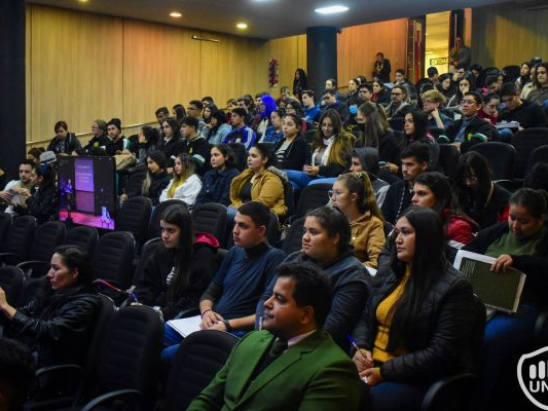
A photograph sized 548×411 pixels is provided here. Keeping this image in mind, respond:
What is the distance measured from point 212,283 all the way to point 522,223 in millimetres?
1723

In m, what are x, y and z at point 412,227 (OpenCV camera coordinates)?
(0.58, 0.09, 2.77)

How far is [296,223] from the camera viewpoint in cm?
435

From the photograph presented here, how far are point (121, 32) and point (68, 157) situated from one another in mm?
7956

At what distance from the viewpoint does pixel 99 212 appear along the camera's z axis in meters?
5.73

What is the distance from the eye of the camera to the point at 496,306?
3.08 m

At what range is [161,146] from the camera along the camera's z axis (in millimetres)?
8581

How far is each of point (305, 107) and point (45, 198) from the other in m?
4.92

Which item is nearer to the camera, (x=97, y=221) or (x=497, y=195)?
(x=497, y=195)

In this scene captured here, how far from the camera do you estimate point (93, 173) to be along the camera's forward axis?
5761mm

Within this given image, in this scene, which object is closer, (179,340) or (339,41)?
(179,340)

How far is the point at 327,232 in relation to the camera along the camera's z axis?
3075 mm

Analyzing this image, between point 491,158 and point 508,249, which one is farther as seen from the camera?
point 491,158

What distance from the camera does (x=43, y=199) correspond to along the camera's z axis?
6.62 metres

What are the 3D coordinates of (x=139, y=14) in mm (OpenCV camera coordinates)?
(-2587, -3663, 12807)

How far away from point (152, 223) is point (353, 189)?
2.47 meters

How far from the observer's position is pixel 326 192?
17.6ft

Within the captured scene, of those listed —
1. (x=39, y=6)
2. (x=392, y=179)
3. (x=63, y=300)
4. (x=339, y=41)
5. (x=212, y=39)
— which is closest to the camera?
(x=63, y=300)

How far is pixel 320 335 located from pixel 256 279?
142 centimetres

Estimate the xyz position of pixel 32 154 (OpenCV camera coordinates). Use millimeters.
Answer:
(-3263, -687, 9015)

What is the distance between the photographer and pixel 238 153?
292 inches

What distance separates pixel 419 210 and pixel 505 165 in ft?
10.3

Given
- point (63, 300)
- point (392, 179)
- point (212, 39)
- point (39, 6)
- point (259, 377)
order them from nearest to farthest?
point (259, 377)
point (63, 300)
point (392, 179)
point (39, 6)
point (212, 39)
